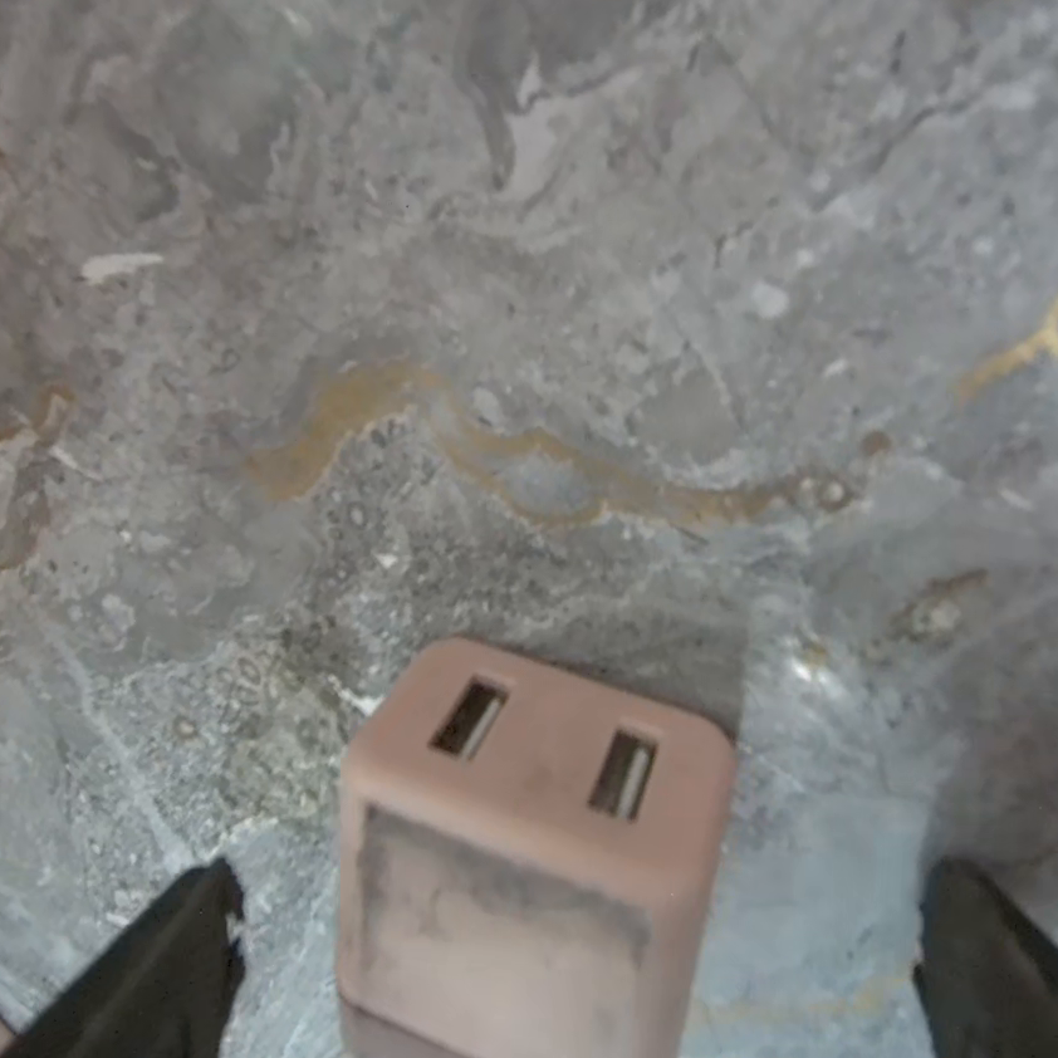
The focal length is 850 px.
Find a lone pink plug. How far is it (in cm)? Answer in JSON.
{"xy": [515, 907], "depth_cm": 8.6}
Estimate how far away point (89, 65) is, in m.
0.098
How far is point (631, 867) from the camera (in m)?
0.082
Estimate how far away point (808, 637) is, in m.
0.095
